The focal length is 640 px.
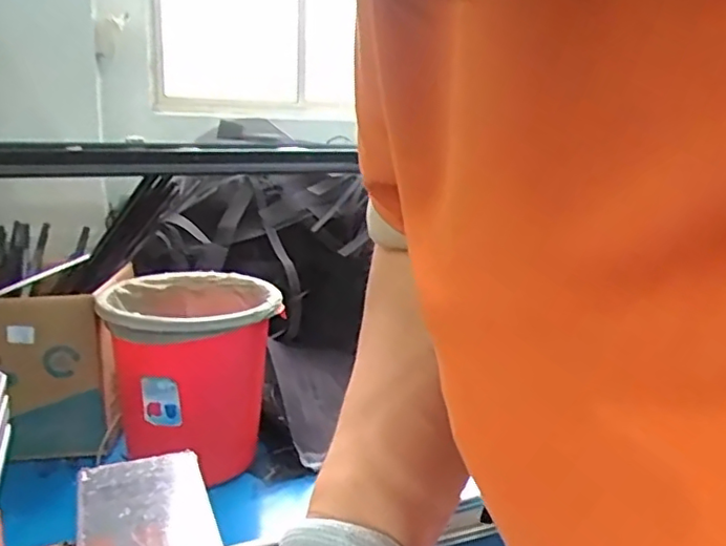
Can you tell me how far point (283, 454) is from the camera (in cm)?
196.5

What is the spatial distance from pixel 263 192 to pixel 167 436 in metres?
1.211

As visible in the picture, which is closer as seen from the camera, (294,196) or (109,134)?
(109,134)

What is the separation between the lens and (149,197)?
7.463 feet

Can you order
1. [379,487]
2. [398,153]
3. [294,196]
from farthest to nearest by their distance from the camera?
[294,196], [379,487], [398,153]

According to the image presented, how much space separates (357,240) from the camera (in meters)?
2.614

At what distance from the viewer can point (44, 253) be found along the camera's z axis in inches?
89.15

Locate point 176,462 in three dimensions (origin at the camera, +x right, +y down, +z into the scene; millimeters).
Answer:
(-173, 176, 590)

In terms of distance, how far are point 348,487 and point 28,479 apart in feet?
6.014

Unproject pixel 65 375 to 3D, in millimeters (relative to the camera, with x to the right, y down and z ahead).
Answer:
(-874, 301, 1867)

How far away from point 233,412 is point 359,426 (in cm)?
160.3

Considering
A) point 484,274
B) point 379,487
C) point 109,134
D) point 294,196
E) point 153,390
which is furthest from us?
point 294,196

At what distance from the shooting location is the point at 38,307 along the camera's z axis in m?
1.857

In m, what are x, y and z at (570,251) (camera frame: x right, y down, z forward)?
(0.053, -0.006, 0.163)

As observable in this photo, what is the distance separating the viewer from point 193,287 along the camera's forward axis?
198.4cm

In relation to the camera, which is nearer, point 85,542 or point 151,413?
point 85,542

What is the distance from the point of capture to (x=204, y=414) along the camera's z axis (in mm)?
1740

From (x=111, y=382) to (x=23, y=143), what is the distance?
0.735m

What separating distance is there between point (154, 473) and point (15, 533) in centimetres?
139.3

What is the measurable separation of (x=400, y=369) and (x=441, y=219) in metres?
0.119

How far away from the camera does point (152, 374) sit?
5.522 ft

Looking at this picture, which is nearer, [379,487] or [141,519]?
[379,487]

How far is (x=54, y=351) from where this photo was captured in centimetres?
183.9
